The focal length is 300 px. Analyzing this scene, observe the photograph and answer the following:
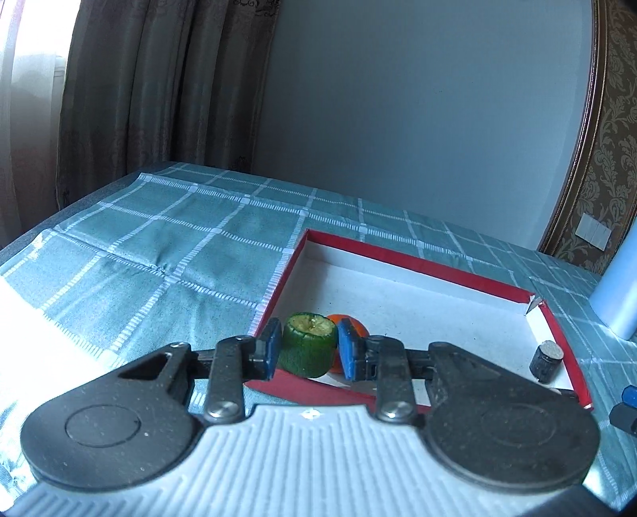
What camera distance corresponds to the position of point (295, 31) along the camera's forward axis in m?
0.947

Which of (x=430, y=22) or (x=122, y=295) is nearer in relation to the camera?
(x=122, y=295)

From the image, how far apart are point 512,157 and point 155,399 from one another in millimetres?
1172

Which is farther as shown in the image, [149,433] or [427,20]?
[427,20]

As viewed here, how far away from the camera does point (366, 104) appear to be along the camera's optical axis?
0.995 metres

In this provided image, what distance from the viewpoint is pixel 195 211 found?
377 millimetres

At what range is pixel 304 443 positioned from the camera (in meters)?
0.051

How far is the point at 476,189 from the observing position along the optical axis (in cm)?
96.5

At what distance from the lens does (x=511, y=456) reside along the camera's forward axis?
37mm

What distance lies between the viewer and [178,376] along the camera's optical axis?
7.5cm

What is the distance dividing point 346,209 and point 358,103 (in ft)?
2.317

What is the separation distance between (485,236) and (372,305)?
0.436m

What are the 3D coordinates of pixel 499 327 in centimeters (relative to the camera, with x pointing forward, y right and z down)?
(28.6, 21.7, 8.6)

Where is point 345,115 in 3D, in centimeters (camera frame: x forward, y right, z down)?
(103.9, 13.0, -51.9)

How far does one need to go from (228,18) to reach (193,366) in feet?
3.674

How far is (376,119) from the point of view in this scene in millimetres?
1005

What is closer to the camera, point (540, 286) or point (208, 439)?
point (208, 439)

